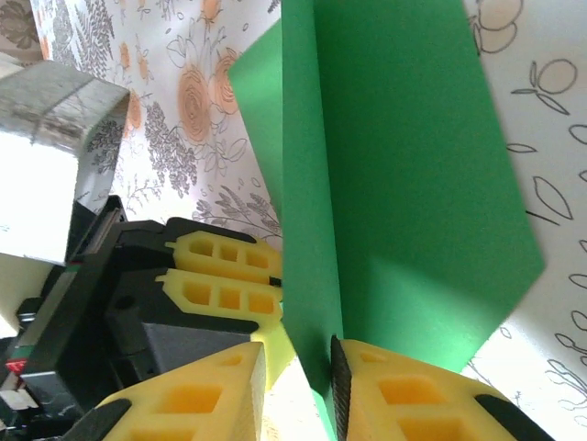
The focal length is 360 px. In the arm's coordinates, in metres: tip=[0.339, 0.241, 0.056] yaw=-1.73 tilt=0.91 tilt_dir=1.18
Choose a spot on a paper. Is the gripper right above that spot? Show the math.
Paper: pixel (404, 184)
Spot straight below the gripper: (392, 309)
Offset right in the picture ≈ 0.001 m
Offset up in the picture ≈ 0.042 m
Picture right, in the arm's axes = (cos(yaw), sin(yaw)) = (cos(-1.73), sin(-1.73)) = (-0.159, -0.987)
Picture up, in the arm's axes = (-sin(yaw), cos(yaw)) = (0.987, -0.159)
Move = offset right × picture right + offset up × picture up = 0.001 × (-0.159, -0.987) + 0.042 × (0.987, -0.159) = (0.041, -0.008) m
Goal = tip + move = (0.339, 0.241) + (0.041, -0.008) = (0.380, 0.233) m
Length of the move = √(0.041² + (-0.008)²) = 0.042 m
Lined up (within 0.02 m)? 0.042 ≥ 0.02, so no
